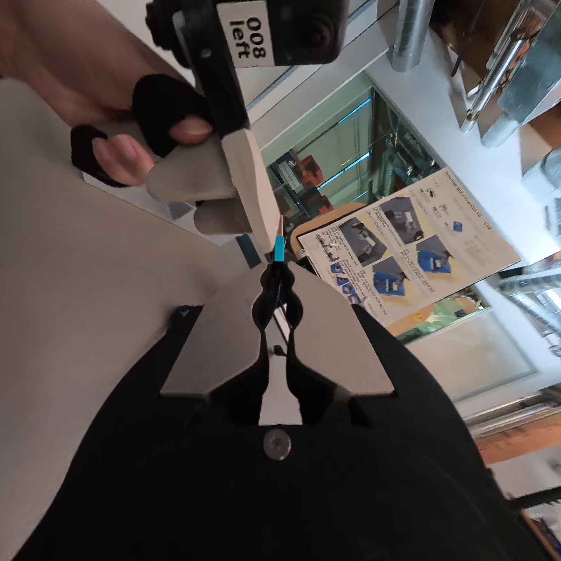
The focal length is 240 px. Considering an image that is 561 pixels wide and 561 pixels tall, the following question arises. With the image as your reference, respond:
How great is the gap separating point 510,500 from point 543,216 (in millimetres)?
2391

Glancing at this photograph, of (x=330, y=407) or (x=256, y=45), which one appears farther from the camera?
(x=256, y=45)

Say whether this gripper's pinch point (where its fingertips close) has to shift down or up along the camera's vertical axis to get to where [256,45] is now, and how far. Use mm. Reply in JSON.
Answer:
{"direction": "up", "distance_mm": 151}

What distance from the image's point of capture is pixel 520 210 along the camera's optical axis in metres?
2.300

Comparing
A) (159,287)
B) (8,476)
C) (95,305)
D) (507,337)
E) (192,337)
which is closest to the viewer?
(192,337)

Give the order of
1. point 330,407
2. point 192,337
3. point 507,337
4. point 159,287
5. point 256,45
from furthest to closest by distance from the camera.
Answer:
point 507,337, point 159,287, point 256,45, point 192,337, point 330,407

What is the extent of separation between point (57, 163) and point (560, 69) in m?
2.742

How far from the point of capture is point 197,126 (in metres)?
0.114

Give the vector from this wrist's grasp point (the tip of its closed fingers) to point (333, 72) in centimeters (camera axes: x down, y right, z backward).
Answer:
(-260.1, 66.4, -281.2)

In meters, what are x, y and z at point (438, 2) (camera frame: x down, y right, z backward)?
(-3.098, 1.755, -2.620)

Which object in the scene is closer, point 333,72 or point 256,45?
point 256,45

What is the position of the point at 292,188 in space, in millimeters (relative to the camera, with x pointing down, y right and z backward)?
(-1446, 185, -3681)

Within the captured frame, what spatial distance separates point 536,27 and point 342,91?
1842mm

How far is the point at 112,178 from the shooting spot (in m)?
0.154

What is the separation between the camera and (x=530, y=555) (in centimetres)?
3.9

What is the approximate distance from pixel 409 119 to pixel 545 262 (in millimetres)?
2218

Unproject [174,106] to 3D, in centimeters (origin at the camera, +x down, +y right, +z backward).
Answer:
(-8.4, -5.1, -11.4)

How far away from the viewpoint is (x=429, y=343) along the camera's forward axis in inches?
142.43

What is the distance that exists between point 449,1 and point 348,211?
12.941 ft

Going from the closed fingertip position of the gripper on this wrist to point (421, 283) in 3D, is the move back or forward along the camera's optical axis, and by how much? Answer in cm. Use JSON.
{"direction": "forward", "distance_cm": 40.2}

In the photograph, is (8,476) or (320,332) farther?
(8,476)

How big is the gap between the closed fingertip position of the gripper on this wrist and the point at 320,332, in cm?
6.9

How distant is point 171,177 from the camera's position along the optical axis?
11.9 centimetres

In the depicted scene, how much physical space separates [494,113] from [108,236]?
368.5 cm

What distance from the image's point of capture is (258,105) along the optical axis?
3.060 m

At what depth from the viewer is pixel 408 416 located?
5.9 cm

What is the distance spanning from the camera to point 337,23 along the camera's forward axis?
14.4 cm
